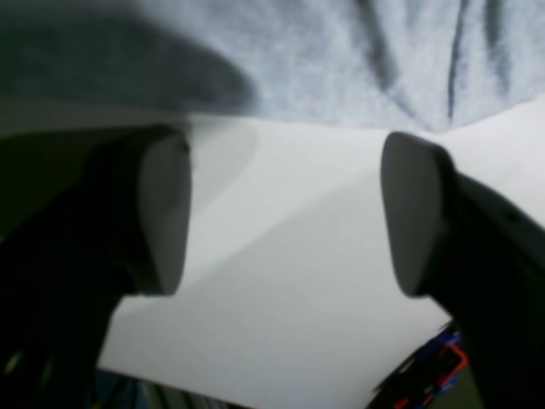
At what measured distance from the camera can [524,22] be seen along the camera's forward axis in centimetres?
16.4

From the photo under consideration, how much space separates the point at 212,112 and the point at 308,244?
0.105 meters

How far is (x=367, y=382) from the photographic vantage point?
0.545 metres

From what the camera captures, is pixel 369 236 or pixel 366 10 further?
pixel 369 236

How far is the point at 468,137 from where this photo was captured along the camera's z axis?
0.212 metres

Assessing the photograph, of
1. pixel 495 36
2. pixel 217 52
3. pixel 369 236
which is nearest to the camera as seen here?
pixel 217 52

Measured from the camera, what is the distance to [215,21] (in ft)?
0.313

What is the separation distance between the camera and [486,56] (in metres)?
0.167

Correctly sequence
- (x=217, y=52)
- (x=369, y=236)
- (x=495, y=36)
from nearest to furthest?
(x=217, y=52), (x=495, y=36), (x=369, y=236)

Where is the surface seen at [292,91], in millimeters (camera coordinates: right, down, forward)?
(7, -37, 124)

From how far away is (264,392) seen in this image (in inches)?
12.63

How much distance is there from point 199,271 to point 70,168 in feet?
0.243

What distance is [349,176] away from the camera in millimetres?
176

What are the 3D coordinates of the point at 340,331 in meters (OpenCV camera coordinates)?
(0.059, 0.108, 0.328)

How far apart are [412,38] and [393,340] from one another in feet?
1.326

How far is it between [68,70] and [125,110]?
17mm

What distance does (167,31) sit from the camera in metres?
0.092

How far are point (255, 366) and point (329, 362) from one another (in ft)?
0.417

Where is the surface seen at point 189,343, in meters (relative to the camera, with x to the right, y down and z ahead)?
(-0.042, 0.071, 0.201)

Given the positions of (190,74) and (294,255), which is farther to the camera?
(294,255)

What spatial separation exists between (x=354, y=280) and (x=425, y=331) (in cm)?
33.5

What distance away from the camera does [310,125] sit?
13.9 centimetres

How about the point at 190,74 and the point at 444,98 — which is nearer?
the point at 190,74
